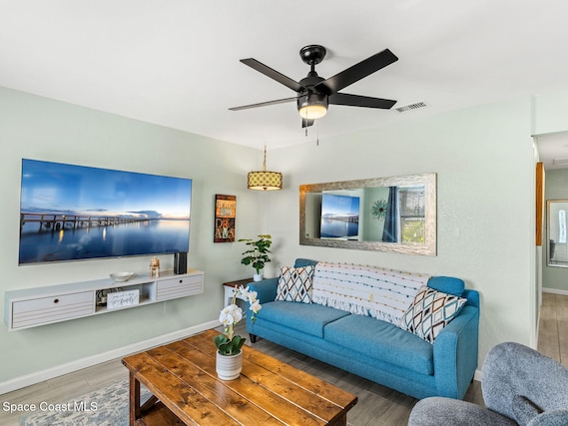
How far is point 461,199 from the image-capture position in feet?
9.73

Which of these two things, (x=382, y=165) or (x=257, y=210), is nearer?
(x=382, y=165)

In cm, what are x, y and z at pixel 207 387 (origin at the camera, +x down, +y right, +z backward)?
(101, -44, -180)

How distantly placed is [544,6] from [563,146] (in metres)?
3.22

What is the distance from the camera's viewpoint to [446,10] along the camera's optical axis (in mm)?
1602

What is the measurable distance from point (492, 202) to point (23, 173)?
404 cm

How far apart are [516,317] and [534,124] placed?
1.65 metres

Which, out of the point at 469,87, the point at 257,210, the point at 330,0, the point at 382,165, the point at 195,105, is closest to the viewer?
the point at 330,0

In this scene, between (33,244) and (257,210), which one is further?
(257,210)

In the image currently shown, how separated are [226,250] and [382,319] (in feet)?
7.32

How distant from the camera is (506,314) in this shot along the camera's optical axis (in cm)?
273

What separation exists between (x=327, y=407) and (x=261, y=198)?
3.46 meters

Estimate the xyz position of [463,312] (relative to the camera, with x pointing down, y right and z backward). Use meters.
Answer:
(0.82, 1.48, -2.58)

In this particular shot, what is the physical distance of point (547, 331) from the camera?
404 centimetres

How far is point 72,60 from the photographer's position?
2162 mm

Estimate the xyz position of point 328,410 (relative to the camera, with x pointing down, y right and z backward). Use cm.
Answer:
(101, 23, -160)

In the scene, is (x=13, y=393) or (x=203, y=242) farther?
(x=203, y=242)

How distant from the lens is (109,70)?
2308 millimetres

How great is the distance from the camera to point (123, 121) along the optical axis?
3283mm

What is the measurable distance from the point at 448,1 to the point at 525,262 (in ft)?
7.18

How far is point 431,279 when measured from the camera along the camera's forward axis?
117 inches

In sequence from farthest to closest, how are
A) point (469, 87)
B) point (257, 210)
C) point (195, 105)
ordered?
point (257, 210) → point (195, 105) → point (469, 87)

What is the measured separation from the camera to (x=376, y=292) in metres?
3.12
